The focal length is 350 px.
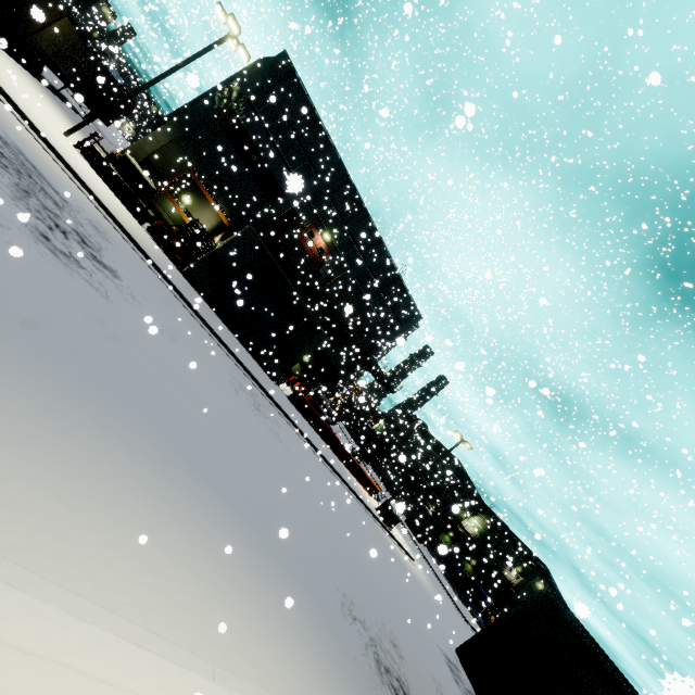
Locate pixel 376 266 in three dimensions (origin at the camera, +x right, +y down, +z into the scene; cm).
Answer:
(273, -768, 3300)

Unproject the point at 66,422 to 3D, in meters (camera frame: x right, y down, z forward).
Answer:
(-3.87, 1.04, 4.80)

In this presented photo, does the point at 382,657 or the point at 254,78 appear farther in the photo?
the point at 254,78

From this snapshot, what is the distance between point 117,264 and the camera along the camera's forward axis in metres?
11.6

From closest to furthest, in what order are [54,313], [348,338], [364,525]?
[54,313] < [364,525] < [348,338]

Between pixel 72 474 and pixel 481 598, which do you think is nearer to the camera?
pixel 72 474

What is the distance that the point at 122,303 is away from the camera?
959 cm

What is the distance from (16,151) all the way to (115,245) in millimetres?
3507

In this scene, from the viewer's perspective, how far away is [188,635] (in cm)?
423

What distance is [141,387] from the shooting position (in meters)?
7.39

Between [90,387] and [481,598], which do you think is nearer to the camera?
[90,387]

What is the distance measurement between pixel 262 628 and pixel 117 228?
15.5 m

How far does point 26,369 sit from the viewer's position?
4781 mm

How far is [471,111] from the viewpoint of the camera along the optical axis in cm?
382

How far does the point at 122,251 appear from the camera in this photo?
13156 mm

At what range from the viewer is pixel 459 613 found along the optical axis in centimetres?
3456

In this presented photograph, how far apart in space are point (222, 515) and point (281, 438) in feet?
30.8

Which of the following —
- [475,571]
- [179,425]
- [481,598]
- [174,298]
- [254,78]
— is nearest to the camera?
[179,425]

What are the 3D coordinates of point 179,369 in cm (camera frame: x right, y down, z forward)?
(-490, 65, 1016)

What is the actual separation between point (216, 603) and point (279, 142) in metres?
29.8

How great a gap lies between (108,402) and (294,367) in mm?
27460

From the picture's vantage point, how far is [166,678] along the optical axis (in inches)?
130

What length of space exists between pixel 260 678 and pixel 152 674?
2342mm
